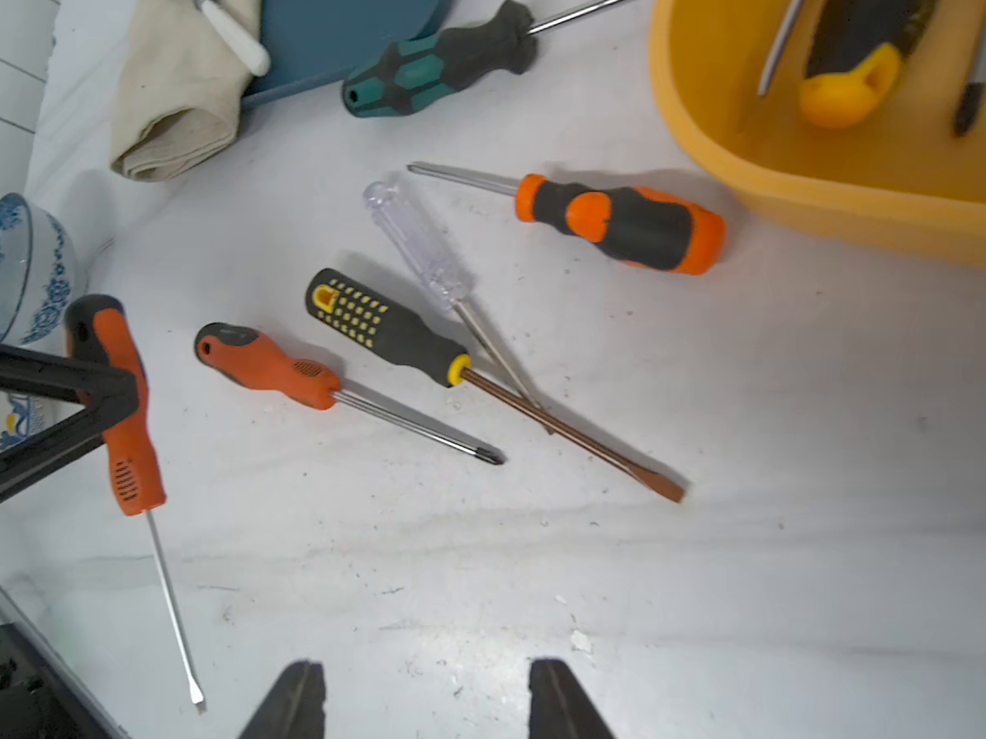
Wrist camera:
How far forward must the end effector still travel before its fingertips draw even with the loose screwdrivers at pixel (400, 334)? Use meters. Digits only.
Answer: 0.169
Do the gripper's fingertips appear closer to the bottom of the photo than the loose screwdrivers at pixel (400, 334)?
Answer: yes
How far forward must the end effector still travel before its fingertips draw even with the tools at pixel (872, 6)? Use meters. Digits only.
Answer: 0.123
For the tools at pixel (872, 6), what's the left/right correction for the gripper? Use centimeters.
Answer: 12.7 to the right
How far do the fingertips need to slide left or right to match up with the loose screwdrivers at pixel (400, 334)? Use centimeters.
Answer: 1.2 to the left
